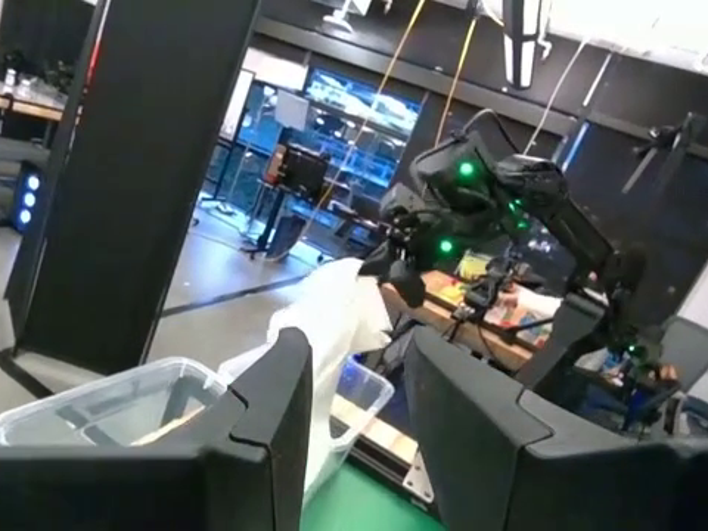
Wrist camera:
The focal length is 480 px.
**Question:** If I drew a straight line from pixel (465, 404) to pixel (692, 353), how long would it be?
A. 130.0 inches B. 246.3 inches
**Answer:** A.

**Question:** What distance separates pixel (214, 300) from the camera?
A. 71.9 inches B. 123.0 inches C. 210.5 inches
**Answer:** B.

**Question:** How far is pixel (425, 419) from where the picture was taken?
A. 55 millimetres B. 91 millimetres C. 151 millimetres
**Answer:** B.

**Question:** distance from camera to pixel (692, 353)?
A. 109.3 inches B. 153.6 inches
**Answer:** A.

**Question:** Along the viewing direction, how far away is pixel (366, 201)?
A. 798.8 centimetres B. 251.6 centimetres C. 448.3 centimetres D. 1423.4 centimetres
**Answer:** C.

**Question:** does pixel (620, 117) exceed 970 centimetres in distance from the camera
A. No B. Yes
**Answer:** A.

